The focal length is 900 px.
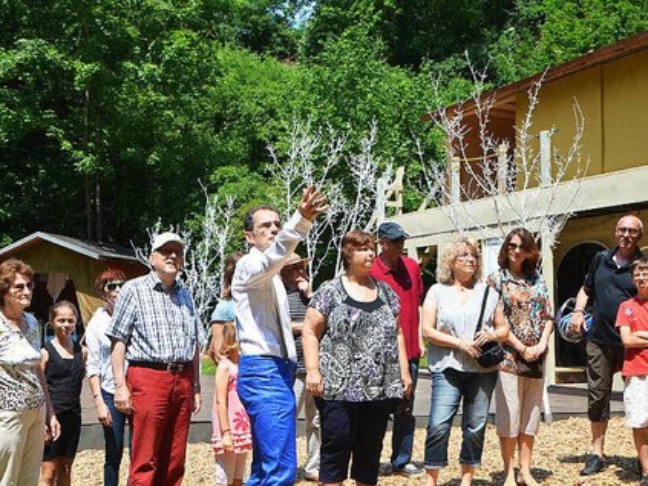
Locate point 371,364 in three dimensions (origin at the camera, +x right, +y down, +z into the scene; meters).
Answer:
(0.30, 0.78, 5.84)

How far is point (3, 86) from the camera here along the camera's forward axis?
1081 inches

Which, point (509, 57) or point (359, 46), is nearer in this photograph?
point (359, 46)

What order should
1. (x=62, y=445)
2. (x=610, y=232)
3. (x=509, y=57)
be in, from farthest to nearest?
(x=509, y=57)
(x=610, y=232)
(x=62, y=445)

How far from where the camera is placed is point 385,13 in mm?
38464

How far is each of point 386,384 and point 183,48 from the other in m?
21.4

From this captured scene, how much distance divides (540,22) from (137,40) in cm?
1887

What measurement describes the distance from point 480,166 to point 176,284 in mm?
17512

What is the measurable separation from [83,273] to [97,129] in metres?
6.23

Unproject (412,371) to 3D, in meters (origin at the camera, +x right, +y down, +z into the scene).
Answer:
(0.75, 1.09, 7.74)

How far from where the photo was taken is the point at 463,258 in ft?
22.1

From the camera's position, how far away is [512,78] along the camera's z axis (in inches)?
1349

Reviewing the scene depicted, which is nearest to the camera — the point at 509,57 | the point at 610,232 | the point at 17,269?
the point at 17,269

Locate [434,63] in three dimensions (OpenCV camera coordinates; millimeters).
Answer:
(4419, -7203, 36354)

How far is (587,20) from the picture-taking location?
3146 cm

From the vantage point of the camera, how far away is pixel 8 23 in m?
28.4

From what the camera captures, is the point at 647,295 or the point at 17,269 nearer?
the point at 17,269

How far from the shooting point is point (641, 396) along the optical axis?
22.7 ft

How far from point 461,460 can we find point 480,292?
1.24 meters

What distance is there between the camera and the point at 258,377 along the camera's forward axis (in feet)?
16.9

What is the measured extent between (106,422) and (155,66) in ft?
65.9

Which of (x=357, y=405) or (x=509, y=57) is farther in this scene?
(x=509, y=57)

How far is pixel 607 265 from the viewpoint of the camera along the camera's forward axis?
759 centimetres
